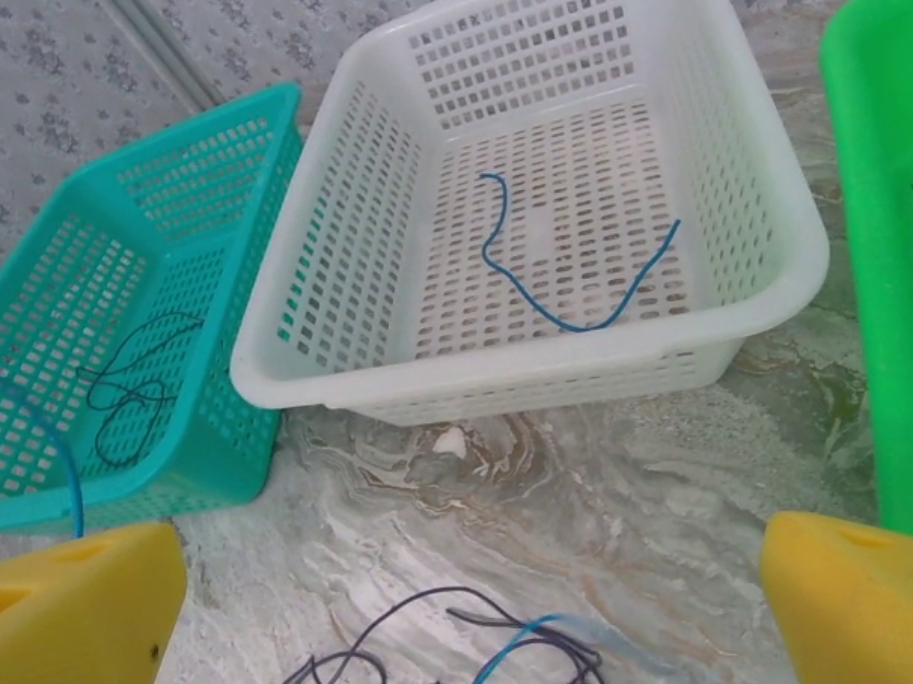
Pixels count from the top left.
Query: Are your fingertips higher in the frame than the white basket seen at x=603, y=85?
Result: No
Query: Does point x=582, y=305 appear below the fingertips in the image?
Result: No
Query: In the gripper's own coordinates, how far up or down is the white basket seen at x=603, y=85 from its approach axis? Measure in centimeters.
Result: 4.5 centimeters up
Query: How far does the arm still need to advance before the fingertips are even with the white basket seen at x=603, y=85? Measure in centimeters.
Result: About 43.0 centimeters
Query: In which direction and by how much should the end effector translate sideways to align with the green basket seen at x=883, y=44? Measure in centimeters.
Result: 20.8 centimeters to the right
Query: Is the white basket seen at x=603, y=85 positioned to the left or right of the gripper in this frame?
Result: Right
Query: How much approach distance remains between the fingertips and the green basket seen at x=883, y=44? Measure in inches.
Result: About 9.9 inches
